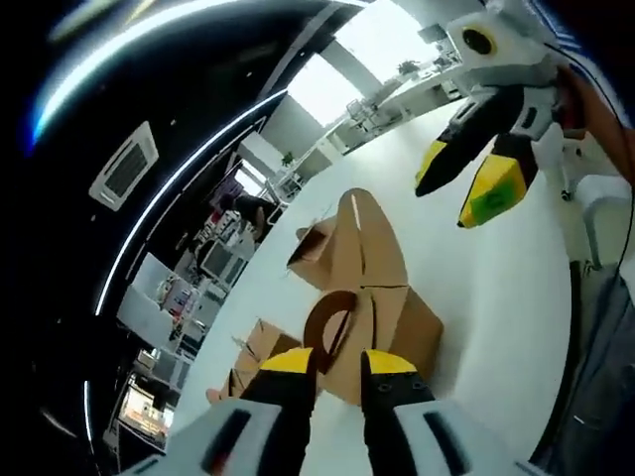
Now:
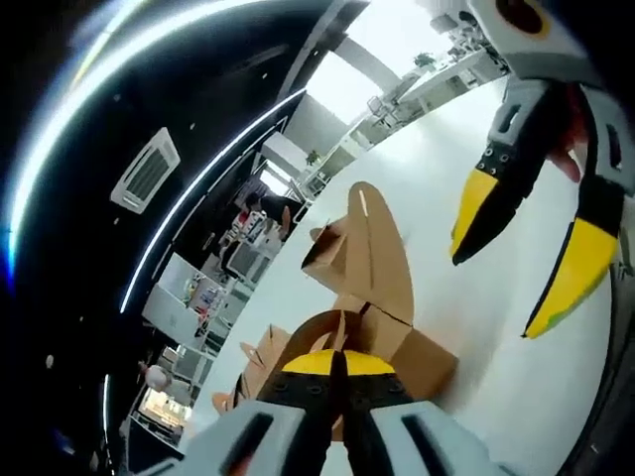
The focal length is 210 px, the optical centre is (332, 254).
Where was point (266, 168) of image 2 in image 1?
[241, 167]
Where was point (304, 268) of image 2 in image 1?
[289, 265]
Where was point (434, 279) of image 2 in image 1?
[414, 272]
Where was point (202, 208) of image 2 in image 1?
[177, 207]
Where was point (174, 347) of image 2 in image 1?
[148, 351]
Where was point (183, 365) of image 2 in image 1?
[159, 369]
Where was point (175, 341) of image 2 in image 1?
[149, 344]
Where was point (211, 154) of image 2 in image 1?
[189, 152]
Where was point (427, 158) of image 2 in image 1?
[406, 164]
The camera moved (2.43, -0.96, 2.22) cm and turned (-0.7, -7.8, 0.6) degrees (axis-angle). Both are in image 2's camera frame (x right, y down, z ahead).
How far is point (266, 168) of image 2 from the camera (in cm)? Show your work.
In image 1: (241, 167)
Lens distortion: too large to triangulate
Estimated depth ≈ 511.9 cm
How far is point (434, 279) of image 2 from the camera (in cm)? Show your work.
In image 1: (414, 272)
Lens distortion: too large to triangulate
Estimated depth ≈ 22.1 cm
